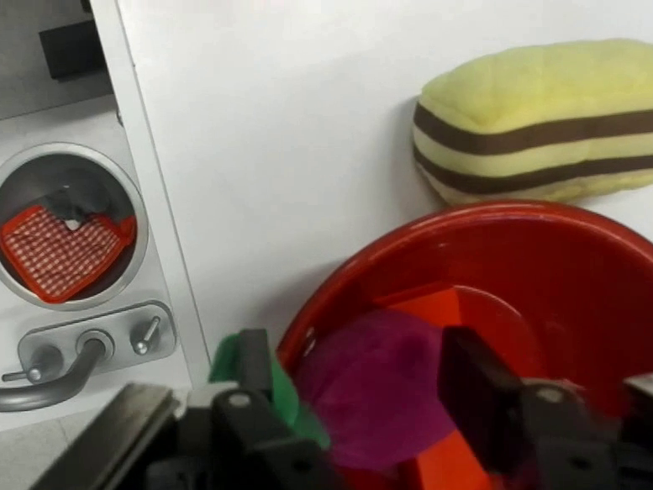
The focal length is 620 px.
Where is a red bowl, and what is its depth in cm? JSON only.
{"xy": [633, 276], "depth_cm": 19.1}
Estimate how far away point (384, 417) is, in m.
0.191
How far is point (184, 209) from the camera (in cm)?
23.0
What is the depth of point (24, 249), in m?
0.608
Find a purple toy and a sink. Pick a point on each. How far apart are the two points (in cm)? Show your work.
Purple toy: pixel (371, 386), depth ≈ 18.9 cm
Sink: pixel (23, 188), depth ≈ 60.6 cm
Offset across the image ≈ 29.5 cm
Depth offset = 60.6 - 18.9 = 41.7 cm
Straight-line distance = sqrt(offset across the image^2 + depth offset^2) = sqrt(29.5^2 + 41.7^2) = 51.1 cm
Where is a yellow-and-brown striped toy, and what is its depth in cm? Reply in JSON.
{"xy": [566, 117], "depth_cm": 18.3}
